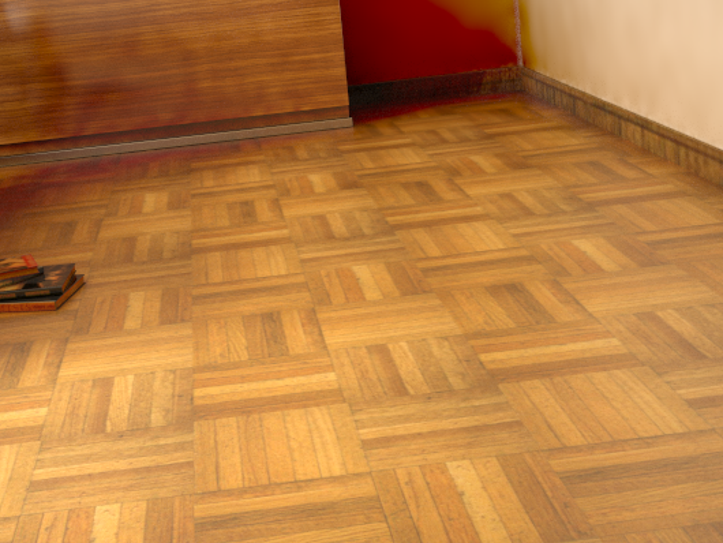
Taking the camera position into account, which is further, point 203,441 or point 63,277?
point 63,277

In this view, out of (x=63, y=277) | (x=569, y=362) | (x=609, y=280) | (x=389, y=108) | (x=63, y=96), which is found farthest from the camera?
(x=389, y=108)

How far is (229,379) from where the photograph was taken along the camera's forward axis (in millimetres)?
2232

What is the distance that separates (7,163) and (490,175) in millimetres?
1902

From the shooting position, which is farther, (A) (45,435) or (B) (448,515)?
(A) (45,435)

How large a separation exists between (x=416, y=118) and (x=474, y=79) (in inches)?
20.2

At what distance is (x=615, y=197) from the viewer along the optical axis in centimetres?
325

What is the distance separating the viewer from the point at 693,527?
5.37 feet

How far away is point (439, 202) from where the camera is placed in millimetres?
3353

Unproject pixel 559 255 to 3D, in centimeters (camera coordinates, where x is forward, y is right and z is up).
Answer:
(279, 45, 4)

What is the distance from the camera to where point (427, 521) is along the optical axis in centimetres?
169

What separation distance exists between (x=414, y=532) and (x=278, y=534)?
0.18 meters

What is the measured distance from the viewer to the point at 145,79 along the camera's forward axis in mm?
4410

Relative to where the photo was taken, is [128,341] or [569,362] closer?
[569,362]

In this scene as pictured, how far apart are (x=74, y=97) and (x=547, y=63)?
182 cm

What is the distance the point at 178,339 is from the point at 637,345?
89 centimetres

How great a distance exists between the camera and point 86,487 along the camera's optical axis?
1.86 m

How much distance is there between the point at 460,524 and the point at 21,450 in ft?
2.51

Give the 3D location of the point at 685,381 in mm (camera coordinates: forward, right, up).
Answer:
(2076, 530, -176)

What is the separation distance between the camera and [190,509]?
177 cm

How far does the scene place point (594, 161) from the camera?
3668mm

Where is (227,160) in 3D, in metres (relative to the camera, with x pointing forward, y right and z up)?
(4.18, -0.47, 0.39)

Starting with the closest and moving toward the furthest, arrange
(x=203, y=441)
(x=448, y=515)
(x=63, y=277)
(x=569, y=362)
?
(x=448, y=515)
(x=203, y=441)
(x=569, y=362)
(x=63, y=277)
